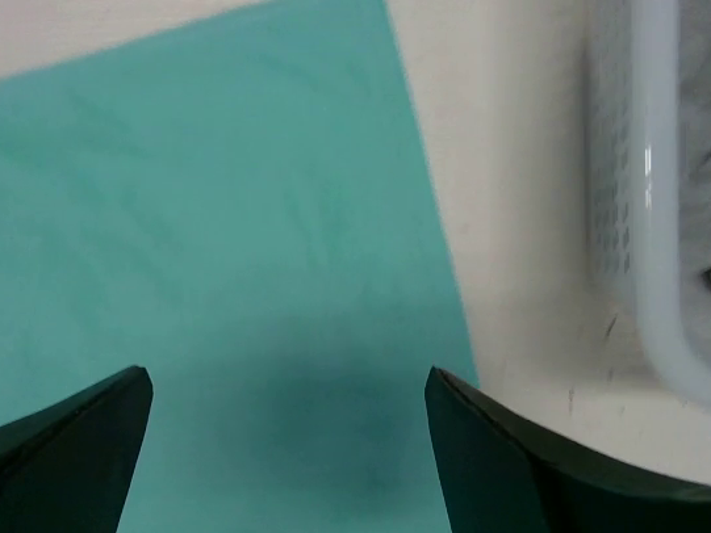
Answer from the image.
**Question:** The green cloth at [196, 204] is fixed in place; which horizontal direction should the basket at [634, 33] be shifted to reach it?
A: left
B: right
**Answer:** A: left

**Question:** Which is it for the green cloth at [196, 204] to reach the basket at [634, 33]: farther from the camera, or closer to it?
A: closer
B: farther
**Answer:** A: closer

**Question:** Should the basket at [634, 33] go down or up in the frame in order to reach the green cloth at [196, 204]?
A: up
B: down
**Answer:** B: down

